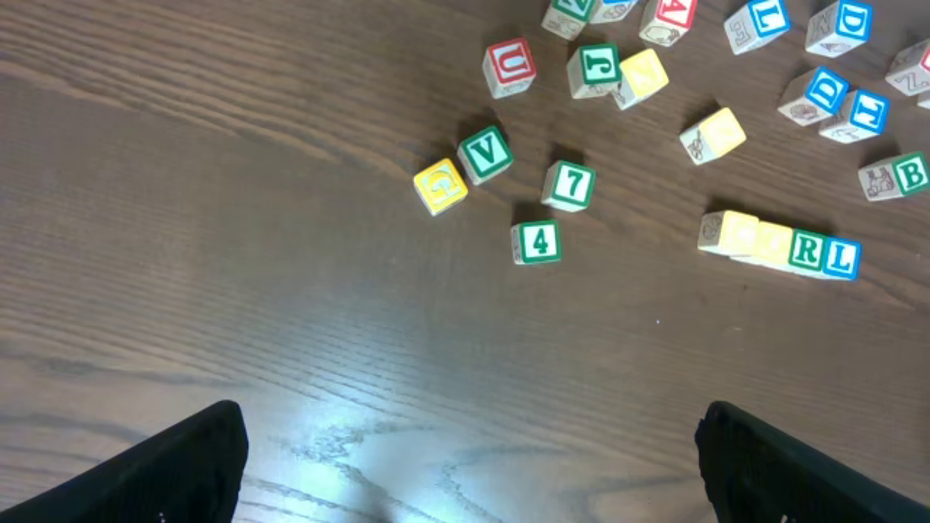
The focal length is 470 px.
Question: what's the side-to-side gap from the fingers to the yellow cube @ (x=438, y=182)
I need it in centimetres.
Answer: 2.2 cm left

Question: What depth would a depth sensor at the camera report for the yellow cube @ (x=438, y=182), in centimetres?
Answer: 34.2 cm

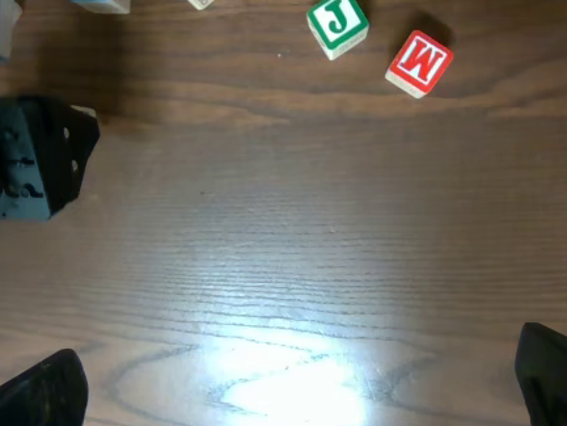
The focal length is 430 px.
Question: what's the side-to-side gap from the fingers to the red-M wooden cube @ (x=422, y=62)
I need it in centimetres.
Answer: 8.5 cm right

Question: What depth would a depth sensor at the camera report for the green-N wooden cube @ (x=337, y=20), in centimetres?
Answer: 27.0 cm

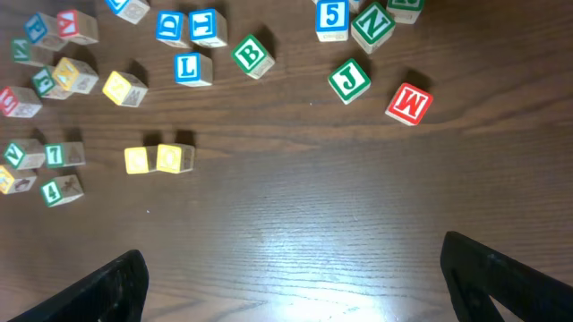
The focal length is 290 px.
Question: what's the side-to-side gap from the fingers to the blue-edged cube @ (x=192, y=63)
I need it in centimetres.
Answer: 10.0 cm left

Question: What depth would a depth sensor at the camera report for the blue-edged cube @ (x=192, y=63), in centimetres?
Answer: 31.1 cm

